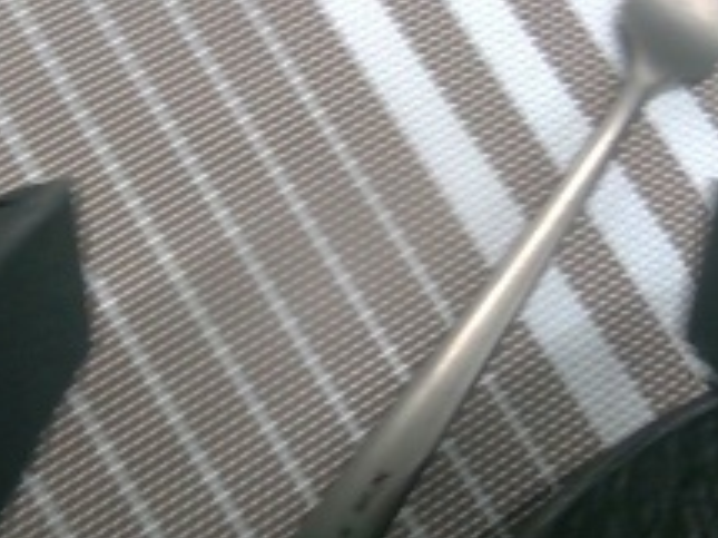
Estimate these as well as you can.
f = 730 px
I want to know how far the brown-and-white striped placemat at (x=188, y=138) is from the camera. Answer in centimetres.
Roughly 13.5 centimetres from the viewpoint.
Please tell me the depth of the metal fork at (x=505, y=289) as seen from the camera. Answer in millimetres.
134 millimetres or so.
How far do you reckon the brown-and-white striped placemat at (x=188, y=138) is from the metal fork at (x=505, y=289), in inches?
The distance is about 2.6 inches.
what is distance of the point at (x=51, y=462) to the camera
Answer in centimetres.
Its depth is about 12.0 centimetres.
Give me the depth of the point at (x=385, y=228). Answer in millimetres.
Estimated at 135 millimetres.
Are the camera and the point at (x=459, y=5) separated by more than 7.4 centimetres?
yes
